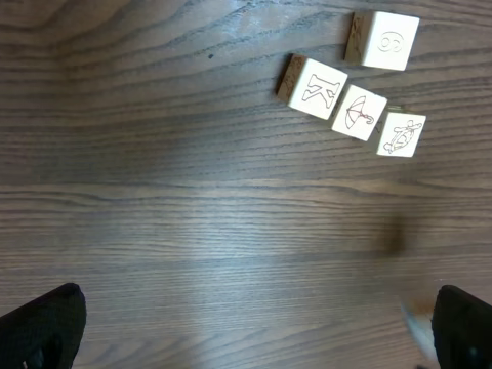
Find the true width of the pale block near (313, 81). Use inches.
1.5 in

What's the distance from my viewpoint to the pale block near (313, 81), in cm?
19.9 cm

